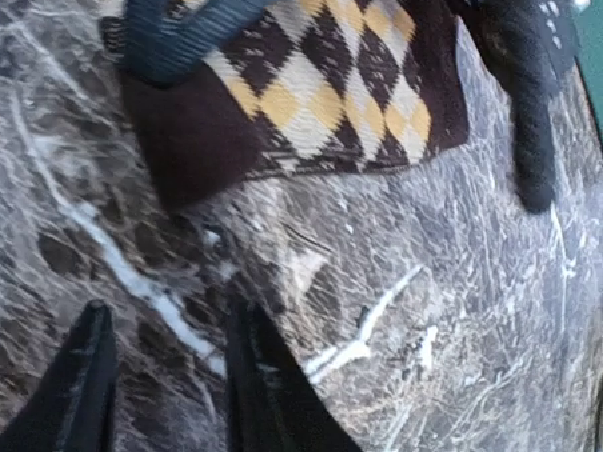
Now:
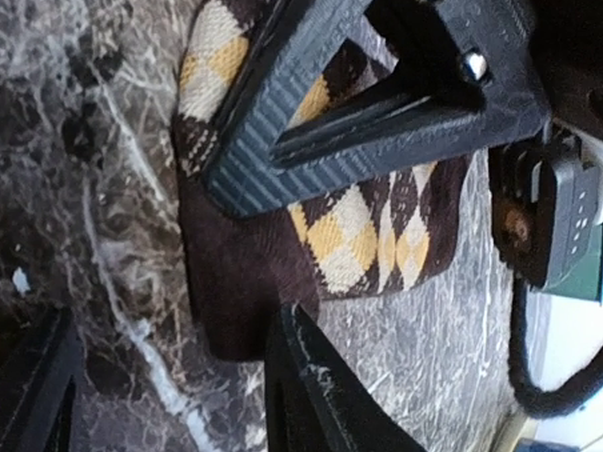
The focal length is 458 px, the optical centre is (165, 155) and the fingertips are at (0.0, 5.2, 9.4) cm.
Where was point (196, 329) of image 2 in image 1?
[147, 211]
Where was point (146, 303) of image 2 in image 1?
[85, 187]
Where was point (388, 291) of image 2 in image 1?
[386, 162]
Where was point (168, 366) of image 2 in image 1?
[122, 247]
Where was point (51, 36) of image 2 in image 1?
out of view
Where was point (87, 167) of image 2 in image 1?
[13, 82]
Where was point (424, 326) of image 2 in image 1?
[460, 213]
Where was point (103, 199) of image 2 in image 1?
[31, 104]
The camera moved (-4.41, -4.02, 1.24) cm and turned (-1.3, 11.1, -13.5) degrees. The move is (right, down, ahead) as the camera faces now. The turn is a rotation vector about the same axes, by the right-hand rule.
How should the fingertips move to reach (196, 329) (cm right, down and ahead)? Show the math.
Match in image 1: (147, 211)
Lens distortion: small
Corrected for the turn = (147, 211) rotated by (1.3, -11.1, 13.5) degrees = (45, 186)
Parallax in x = 45 - 196 = -151 px
Pixels from centre = 45 - 165 = -120 px
Depth = (focal length * move right - pixels from centre * move ahead) / parallax = (458 * (-4.41) - (-120) * 1.24) / (-151) = (-2019.78 - (-148.8)) / (-151) = -1870.98 / (-151) = 12.4 cm
Right of the camera ≈ 0.9 cm
Down from the camera ≈ 5.0 cm
Offset = (right, down, depth) - fingertips = (0.9, 5.0, 12.4) - (0.0, 5.2, 9.4) = (0.9, -0.2, 3.0) cm
Between the fingers? no
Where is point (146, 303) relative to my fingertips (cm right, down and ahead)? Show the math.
Match in image 1: (85, 187)
Lens distortion: small
Corrected for the turn = (85, 187) rotated by (1.3, -11.1, 13.5) degrees = (-14, 147)
Parallax in x = -14 - 146 = -160 px
Pixels from centre = -14 - 165 = -179 px
Depth = (focal length * move right - pixels from centre * move ahead) / parallax = (458 * (-4.41) - (-179) * 1.24) / (-160) = (-2019.78 - (-221.96)) / (-160) = -1797.82 / (-160) = 11.2 cm
Right of the camera ≈ -0.5 cm
Down from the camera ≈ 3.8 cm
Offset = (right, down, depth) - fingertips = (-0.5, 3.8, 11.2) - (0.0, 5.2, 9.4) = (-0.5, -1.4, 1.8) cm
Between the fingers? no
